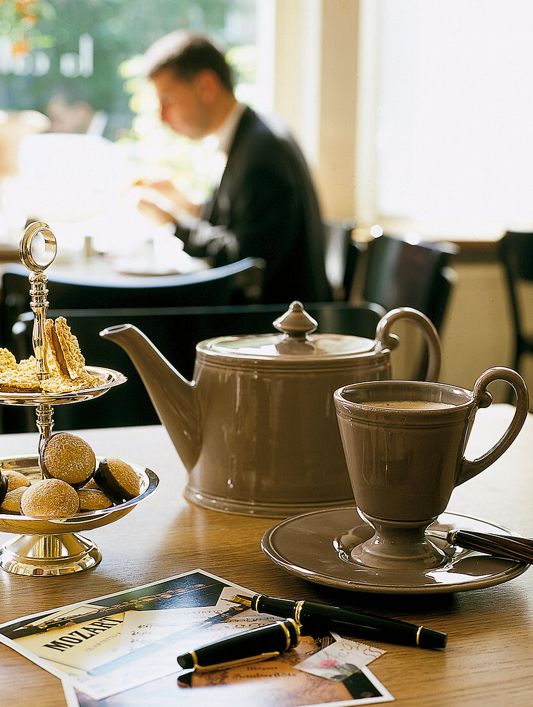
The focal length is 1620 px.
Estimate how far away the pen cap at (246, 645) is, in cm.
89.1
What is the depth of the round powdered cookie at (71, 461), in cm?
100.9
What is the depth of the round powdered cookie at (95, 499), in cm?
100.6
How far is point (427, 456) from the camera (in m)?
0.98
